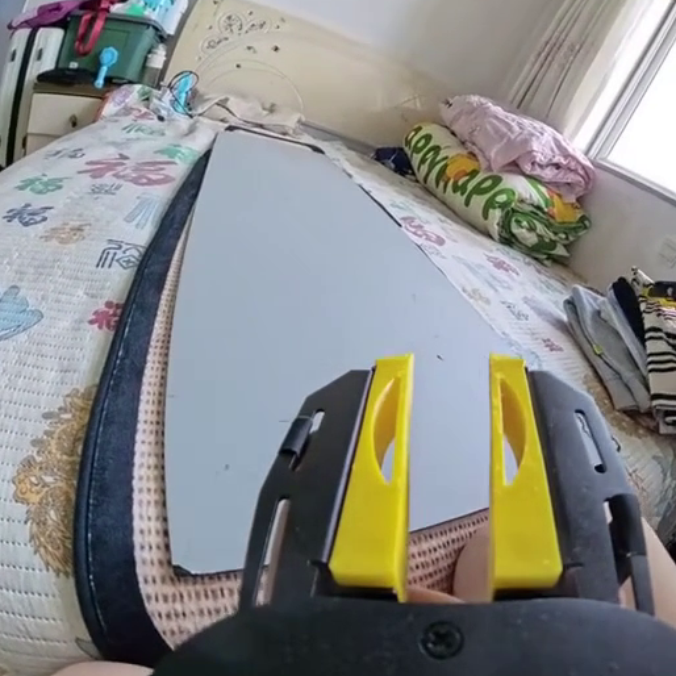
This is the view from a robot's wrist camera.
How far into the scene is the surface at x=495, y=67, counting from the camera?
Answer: Depth: 230.6 centimeters.
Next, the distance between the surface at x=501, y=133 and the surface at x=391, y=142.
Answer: Straight line: 115.3 centimeters.
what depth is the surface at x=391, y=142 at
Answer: 253.8 centimeters.
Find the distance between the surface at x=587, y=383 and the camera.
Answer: Roughly 63.6 centimeters from the viewpoint.
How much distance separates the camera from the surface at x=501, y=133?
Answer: Depth: 155.0 centimeters.
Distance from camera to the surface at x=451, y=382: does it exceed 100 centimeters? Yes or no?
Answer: No.
